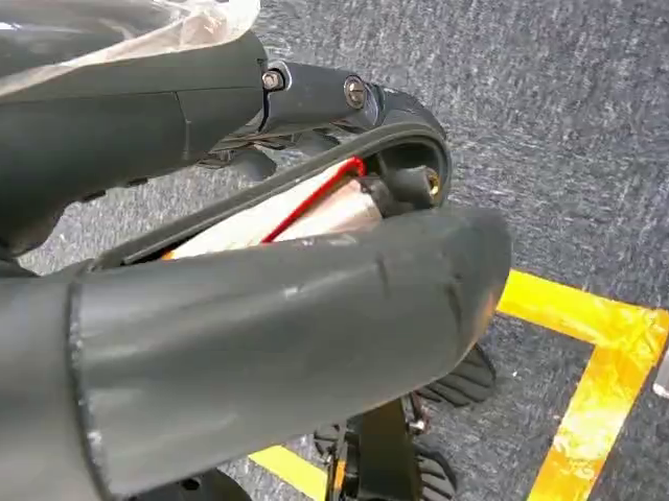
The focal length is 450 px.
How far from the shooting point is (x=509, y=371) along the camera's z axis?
0.532 m

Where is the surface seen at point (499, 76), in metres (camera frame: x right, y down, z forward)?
(0.188, -0.199, 0.513)

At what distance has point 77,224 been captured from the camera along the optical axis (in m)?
0.881

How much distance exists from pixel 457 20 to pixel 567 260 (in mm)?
306

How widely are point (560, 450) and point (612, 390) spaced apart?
0.092m

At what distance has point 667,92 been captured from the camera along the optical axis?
0.447 meters

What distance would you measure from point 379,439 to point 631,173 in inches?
14.81

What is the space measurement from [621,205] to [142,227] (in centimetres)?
72.6

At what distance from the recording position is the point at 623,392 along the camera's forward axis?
482 millimetres

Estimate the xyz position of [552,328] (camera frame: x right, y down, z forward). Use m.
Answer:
(0.247, 0.089, 0.509)

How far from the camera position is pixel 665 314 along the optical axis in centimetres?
46.0

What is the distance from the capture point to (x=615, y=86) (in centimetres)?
46.5

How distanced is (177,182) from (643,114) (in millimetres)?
650

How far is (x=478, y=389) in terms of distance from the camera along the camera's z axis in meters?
0.545

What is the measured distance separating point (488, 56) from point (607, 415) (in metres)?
0.424

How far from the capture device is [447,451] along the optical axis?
22.55 inches

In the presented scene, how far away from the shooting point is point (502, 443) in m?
0.541

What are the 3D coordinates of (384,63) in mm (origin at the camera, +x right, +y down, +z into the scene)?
(63, -239, 571)
